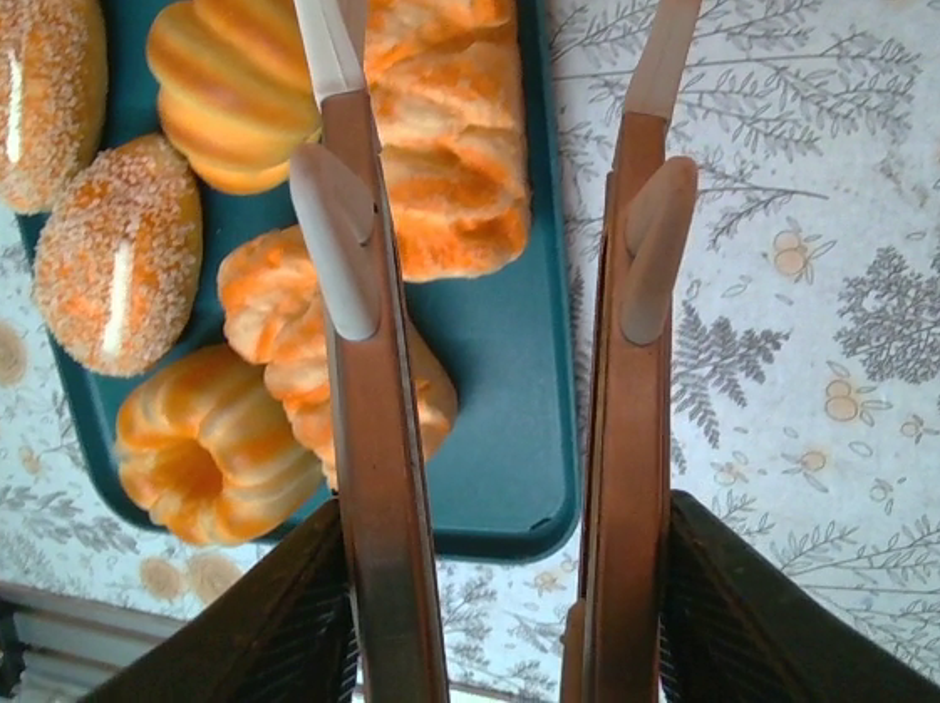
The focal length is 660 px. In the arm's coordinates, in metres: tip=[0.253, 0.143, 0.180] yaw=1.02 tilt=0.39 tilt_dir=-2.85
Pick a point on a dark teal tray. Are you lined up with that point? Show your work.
Dark teal tray: pixel (503, 472)
Where the gripper would land: (507, 525)
Offset right in the image ≈ -0.053 m
Offset up in the image ≈ -0.080 m, after correcting for the viewing angle (in raw pixels, the point is above the landing spot)
Image right, in the arm's axes = (cos(yaw), sin(yaw)) = (cos(1.02), sin(1.02)) = (0.523, 0.852)
Image up, in the arm's axes = (-sin(yaw), cos(yaw)) = (-0.852, 0.523)
Move = offset right * image right + offset up * image up = -0.053 * (0.523, 0.852) + (-0.080) * (-0.852, 0.523) = (0.040, -0.087) m
Goal = tip + move = (0.253, 0.143) + (0.040, -0.087) = (0.293, 0.056) m
Distance to move = sqrt(0.040^2 + (-0.087)^2) = 0.096 m
Lined up (within 0.02 m)? 0.096 >= 0.02, so no
